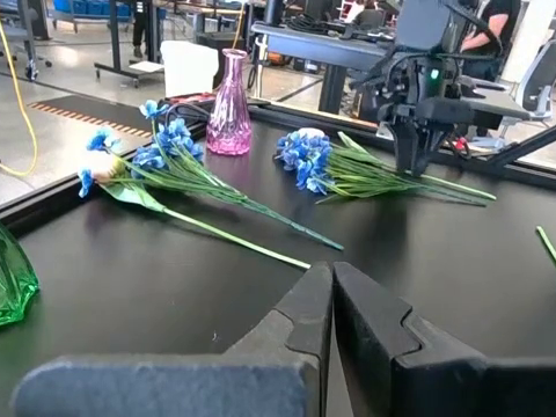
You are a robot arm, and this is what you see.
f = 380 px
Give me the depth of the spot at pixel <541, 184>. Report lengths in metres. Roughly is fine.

0.63

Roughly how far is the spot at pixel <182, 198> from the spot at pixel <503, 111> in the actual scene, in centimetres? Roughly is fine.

90

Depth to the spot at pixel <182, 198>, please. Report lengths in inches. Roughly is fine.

17

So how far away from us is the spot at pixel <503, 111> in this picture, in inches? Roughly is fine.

37

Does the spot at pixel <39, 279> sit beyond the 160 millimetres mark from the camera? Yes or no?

yes

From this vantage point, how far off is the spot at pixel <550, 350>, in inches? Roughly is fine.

12

